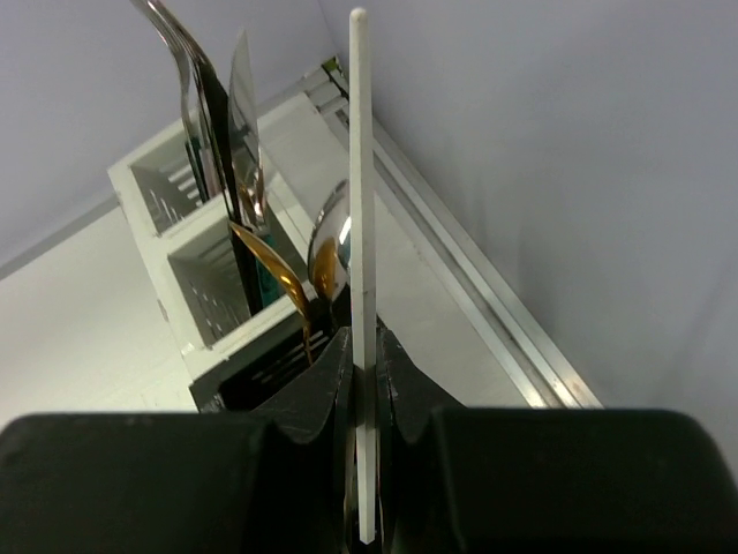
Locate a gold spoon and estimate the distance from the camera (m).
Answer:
[284, 275], 0.227 m

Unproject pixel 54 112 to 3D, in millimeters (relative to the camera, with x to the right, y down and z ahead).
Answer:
(-293, -154, 425)

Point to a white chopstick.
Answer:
(360, 173)

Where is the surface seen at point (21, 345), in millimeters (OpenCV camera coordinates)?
(-349, 72, 456)

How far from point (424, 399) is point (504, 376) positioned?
0.934 ft

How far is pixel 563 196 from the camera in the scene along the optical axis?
0.257m

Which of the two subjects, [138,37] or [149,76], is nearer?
[138,37]

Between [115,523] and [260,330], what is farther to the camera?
[260,330]

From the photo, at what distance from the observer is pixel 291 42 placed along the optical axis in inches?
19.29

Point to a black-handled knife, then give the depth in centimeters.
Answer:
(240, 139), 25.9 centimeters

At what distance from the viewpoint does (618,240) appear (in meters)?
0.232

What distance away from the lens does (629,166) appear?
19.5 centimetres

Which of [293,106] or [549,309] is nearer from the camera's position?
[549,309]

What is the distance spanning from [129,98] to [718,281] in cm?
49.7

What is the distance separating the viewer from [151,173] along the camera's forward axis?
34.5cm

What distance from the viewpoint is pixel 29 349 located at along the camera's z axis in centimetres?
45.2

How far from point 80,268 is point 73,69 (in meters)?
0.196

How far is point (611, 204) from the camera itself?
8.70 inches

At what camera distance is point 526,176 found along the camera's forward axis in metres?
0.282

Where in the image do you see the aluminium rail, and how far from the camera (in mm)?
[497,322], 382 mm

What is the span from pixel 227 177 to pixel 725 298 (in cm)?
25.7
